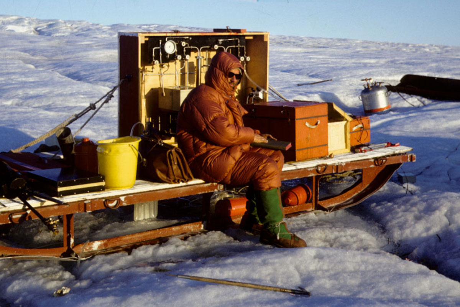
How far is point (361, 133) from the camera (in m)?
6.539
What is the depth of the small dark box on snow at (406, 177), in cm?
713.3
